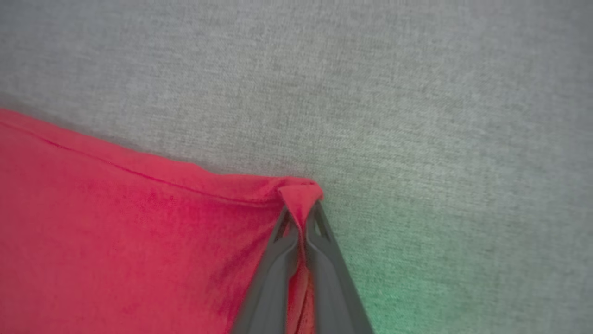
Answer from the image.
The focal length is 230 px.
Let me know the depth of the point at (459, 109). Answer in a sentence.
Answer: Measured from the camera, the point at (459, 109) is 0.104 m away.
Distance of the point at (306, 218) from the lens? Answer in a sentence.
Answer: The z-distance from the camera to the point at (306, 218) is 0.084 m.
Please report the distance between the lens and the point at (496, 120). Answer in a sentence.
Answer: The depth of the point at (496, 120) is 0.103 m.
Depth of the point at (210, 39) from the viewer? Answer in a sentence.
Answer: From where the picture was taken, the point at (210, 39) is about 0.114 m away.
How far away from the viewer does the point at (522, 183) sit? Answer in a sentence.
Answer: The z-distance from the camera to the point at (522, 183) is 0.099 m.
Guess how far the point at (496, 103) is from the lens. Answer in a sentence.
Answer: In camera coordinates, the point at (496, 103) has a depth of 0.104 m.
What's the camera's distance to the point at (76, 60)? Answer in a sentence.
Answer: In camera coordinates, the point at (76, 60) has a depth of 0.117 m.
